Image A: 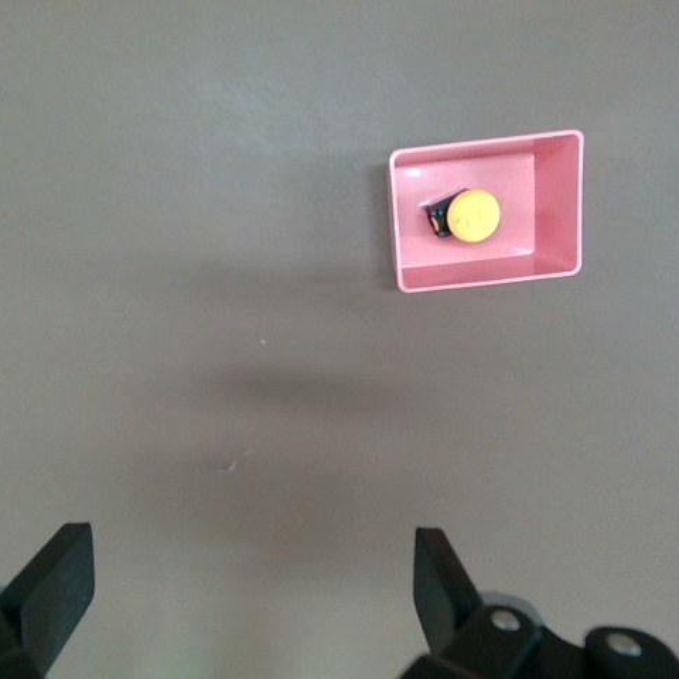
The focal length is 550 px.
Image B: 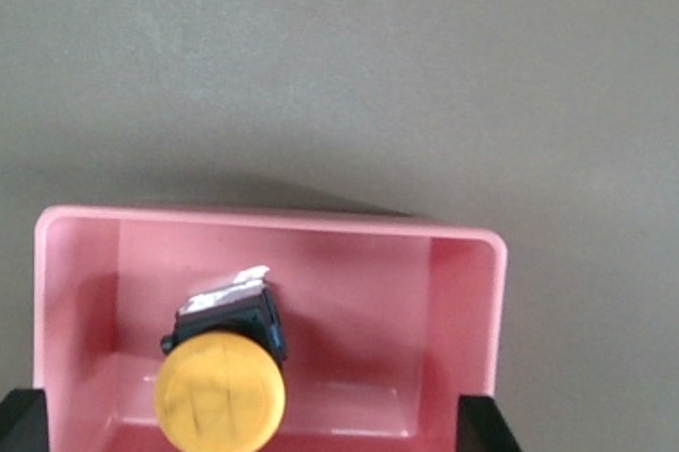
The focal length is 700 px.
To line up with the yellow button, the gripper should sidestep left.
